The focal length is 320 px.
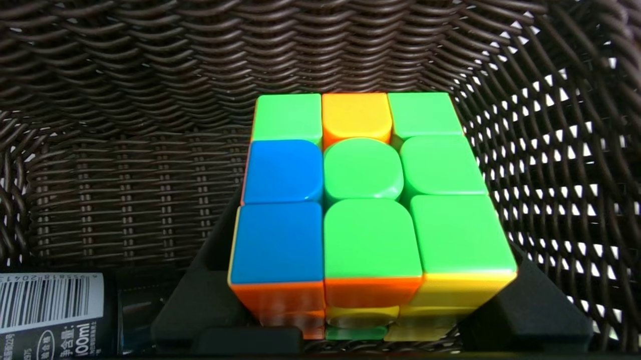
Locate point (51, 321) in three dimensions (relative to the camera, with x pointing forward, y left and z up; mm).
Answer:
(114, 96, -50)

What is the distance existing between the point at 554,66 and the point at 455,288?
130 millimetres

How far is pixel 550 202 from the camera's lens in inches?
5.89

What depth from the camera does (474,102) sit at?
7.21 inches

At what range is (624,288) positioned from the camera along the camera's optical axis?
0.402 feet

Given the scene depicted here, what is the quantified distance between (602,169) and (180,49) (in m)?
0.181

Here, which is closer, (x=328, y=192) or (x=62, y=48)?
(x=328, y=192)

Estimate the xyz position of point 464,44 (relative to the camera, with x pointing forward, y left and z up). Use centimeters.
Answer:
(15.5, -7.0, 6.7)

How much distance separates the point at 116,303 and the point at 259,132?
102mm

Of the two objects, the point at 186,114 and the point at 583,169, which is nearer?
the point at 583,169

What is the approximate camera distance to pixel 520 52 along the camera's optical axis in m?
0.151

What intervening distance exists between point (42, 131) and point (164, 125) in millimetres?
60

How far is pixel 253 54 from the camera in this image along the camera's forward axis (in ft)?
0.480

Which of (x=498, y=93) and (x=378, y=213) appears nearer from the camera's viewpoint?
(x=378, y=213)

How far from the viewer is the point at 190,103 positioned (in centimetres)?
17.2

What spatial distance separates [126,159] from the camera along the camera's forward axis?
0.181 m

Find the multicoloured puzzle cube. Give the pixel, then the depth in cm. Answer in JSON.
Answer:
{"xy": [365, 200], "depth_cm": 7.1}

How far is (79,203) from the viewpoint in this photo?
0.569 ft
